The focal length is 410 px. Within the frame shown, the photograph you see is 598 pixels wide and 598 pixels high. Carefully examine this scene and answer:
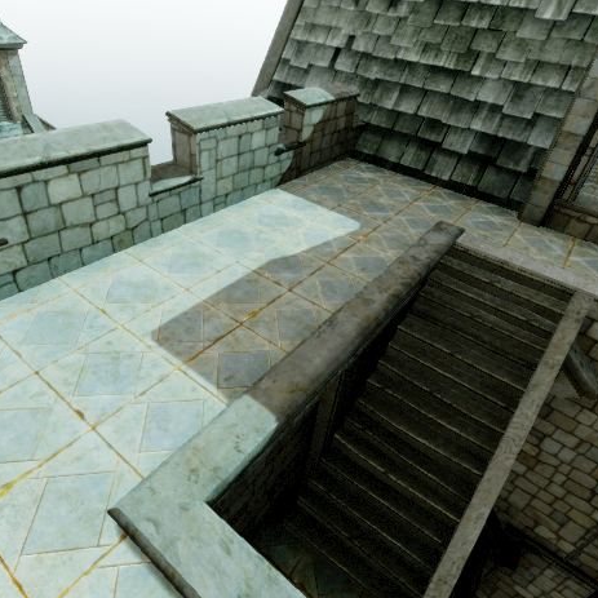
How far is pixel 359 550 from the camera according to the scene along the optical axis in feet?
22.0

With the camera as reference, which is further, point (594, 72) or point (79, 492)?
point (594, 72)

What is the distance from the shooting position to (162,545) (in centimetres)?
320

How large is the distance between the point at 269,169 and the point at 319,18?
6559 millimetres

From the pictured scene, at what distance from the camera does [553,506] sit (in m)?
9.39

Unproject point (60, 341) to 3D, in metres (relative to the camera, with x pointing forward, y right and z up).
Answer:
(4.82, -2.84, -0.50)

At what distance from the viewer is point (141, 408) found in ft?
13.9

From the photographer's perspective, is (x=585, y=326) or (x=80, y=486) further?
(x=585, y=326)

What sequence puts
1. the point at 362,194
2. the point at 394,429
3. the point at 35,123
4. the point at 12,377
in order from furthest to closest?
the point at 35,123
the point at 362,194
the point at 394,429
the point at 12,377

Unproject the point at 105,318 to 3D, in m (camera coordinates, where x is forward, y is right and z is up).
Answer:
(5.22, -2.49, -0.24)

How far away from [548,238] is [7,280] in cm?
956

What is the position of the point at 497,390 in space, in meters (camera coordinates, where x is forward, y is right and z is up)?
(7.09, 3.32, -1.53)

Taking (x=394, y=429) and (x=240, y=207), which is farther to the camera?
(x=240, y=207)

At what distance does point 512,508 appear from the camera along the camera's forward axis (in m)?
10.1

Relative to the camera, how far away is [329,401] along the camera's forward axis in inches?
253

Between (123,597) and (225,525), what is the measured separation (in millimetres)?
835

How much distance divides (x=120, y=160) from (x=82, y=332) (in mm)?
2518

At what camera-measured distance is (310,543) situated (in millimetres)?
6798

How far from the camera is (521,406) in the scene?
22.0 feet

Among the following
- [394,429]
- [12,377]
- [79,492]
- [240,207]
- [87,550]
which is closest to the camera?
[87,550]

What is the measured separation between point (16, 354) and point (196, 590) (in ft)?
10.8

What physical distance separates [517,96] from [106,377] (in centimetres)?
1047

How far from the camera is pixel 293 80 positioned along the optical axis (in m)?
12.3
